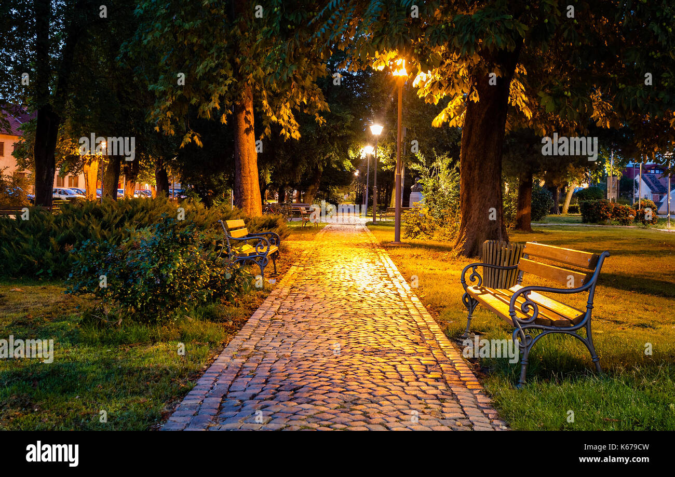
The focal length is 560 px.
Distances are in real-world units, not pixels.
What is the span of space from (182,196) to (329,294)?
26550mm

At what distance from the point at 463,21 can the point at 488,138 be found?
5662 mm

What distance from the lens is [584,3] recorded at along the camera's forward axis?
1130cm

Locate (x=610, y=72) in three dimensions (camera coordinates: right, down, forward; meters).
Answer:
(6.29, -3.83, 12.99)

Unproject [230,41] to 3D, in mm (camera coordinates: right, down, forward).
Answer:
(-2980, -5470, 15672)

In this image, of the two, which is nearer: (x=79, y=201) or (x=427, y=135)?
(x=79, y=201)

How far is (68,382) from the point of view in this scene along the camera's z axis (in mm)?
4523

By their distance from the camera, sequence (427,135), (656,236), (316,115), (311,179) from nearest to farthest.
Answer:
1. (316,115)
2. (656,236)
3. (427,135)
4. (311,179)

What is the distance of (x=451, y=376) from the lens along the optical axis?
16.7ft

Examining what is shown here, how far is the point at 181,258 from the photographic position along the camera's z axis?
6.71 metres

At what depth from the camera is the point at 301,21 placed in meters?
10.7

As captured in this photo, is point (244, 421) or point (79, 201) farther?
point (79, 201)

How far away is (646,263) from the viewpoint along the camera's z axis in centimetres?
1501

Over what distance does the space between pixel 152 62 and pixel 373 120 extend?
17194 millimetres

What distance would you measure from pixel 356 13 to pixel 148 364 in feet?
34.4

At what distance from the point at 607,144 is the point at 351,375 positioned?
82.5 feet

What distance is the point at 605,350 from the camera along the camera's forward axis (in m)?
5.74

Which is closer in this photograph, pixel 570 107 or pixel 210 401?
pixel 210 401

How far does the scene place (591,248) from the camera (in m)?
19.0

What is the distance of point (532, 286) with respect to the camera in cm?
496

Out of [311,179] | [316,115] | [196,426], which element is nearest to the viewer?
[196,426]

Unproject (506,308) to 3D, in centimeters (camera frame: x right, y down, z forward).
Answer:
(170, 70, 568)
